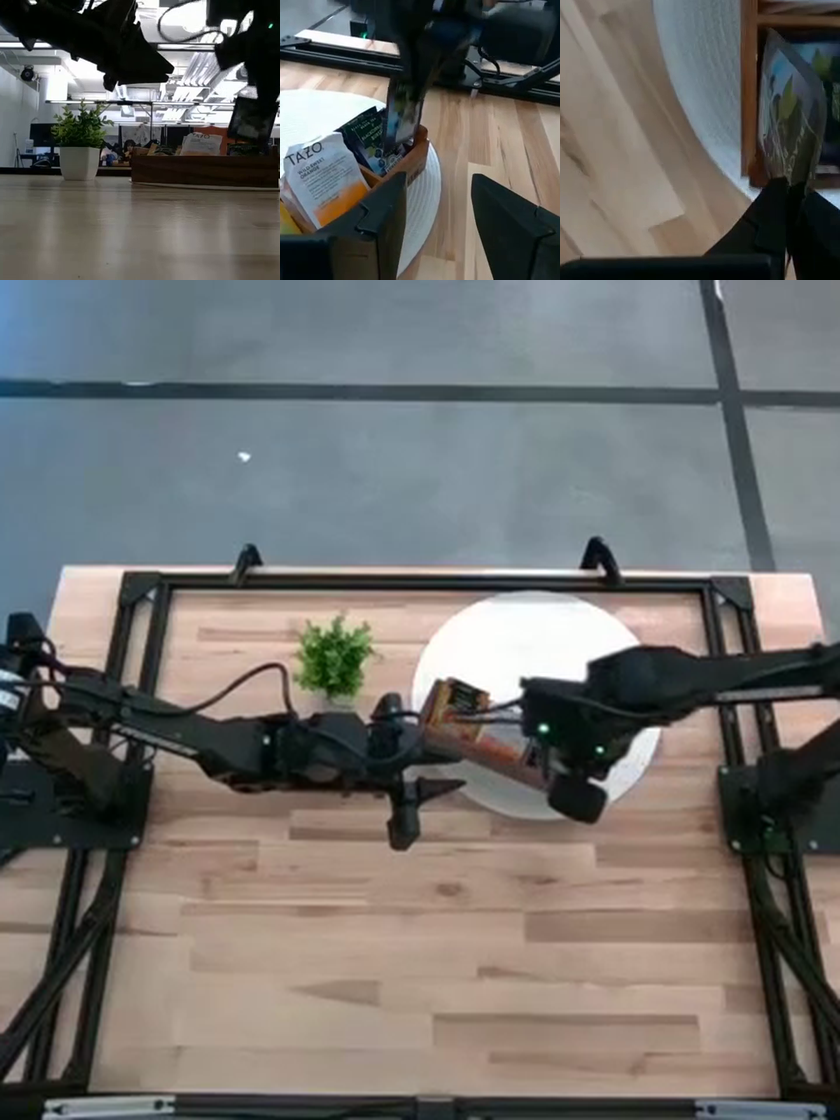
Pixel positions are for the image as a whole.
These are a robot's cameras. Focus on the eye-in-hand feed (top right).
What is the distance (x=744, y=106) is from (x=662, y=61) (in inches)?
2.96

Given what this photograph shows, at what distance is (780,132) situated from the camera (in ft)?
0.400

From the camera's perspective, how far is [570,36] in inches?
8.53

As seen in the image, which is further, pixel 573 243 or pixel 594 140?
pixel 573 243

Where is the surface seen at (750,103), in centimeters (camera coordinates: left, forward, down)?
(-2.7, 16.1, -2.0)

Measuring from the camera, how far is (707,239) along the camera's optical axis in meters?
0.241

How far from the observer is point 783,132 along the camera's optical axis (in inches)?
4.62

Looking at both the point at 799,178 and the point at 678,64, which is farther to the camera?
the point at 678,64

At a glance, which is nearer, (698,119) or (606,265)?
(606,265)

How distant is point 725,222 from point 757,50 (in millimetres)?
135

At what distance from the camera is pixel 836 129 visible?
136 millimetres

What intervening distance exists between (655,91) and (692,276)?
0.624ft

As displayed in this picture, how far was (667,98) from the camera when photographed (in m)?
0.217

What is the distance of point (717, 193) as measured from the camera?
0.230 m

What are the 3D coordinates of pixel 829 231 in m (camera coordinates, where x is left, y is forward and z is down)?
(-0.028, 0.063, 0.020)

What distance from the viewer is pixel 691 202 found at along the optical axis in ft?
0.771

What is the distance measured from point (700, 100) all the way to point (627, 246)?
0.129m
